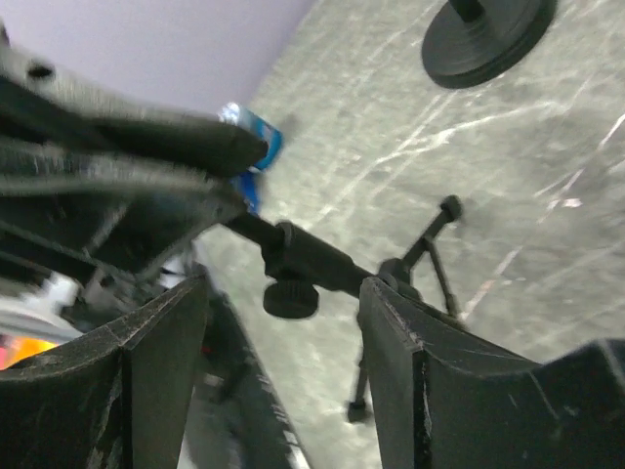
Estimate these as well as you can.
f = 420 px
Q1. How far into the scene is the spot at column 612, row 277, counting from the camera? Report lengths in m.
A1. Approx. 0.226 m

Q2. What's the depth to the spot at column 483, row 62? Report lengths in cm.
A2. Approx. 32.8 cm

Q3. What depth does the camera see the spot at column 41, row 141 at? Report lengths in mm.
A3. Approx. 127 mm

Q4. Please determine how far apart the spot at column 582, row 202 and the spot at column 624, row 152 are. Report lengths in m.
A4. Approx. 0.035 m

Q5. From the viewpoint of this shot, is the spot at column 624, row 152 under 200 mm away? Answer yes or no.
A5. No

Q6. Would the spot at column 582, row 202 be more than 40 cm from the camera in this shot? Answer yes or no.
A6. No

